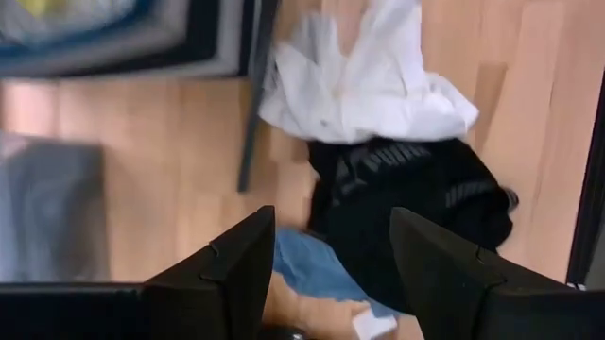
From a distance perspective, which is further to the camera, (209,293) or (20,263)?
(20,263)

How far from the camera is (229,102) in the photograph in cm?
37.0

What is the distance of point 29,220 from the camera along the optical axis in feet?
0.97

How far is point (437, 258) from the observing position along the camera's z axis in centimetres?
7.2

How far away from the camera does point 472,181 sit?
0.31 metres

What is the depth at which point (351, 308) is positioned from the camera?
363 millimetres

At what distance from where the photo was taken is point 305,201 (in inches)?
14.63

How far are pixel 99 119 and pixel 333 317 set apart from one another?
381 millimetres

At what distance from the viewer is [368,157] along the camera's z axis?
0.31m

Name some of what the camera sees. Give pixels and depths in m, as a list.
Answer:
- black garment (416, 189): 0.302 m

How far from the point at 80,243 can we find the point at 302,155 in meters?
0.28

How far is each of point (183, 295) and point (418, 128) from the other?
0.30m

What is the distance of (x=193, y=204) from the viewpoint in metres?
0.38

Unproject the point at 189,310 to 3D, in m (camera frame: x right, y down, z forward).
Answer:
(-0.017, 0.021, 0.045)

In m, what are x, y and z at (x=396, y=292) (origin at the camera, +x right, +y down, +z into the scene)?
(0.095, 0.124, 0.317)

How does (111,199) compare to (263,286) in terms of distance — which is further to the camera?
(111,199)

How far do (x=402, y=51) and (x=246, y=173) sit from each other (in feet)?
0.73

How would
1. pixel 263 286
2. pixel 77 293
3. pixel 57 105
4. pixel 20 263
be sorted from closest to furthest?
pixel 77 293
pixel 263 286
pixel 20 263
pixel 57 105
